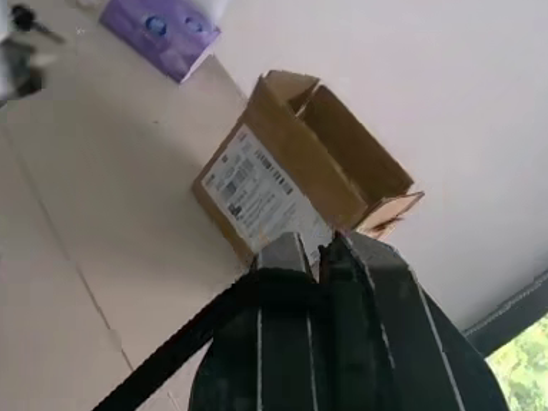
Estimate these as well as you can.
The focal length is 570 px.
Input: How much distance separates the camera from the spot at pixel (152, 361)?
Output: Roughly 9.0 cm from the viewpoint.
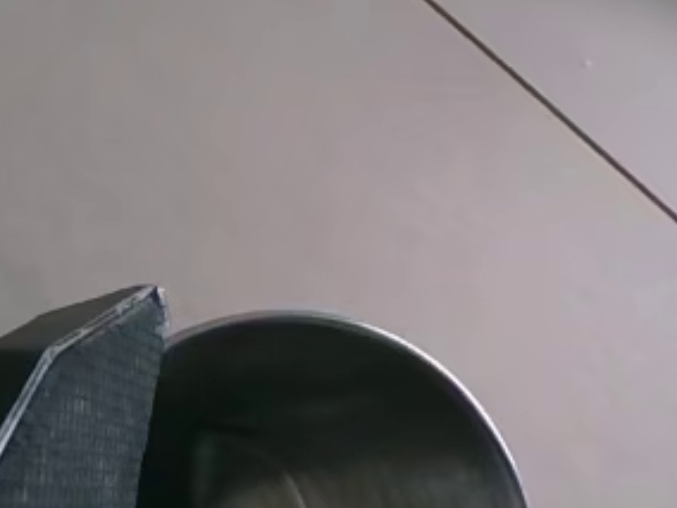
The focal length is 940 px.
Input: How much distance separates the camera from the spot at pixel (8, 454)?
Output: Roughly 6.8 cm from the viewpoint.
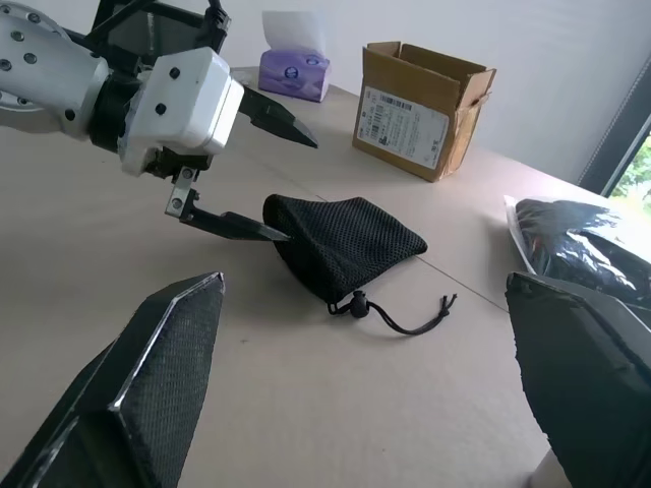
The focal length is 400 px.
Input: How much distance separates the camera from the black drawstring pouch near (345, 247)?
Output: Roughly 32.6 cm from the viewpoint.
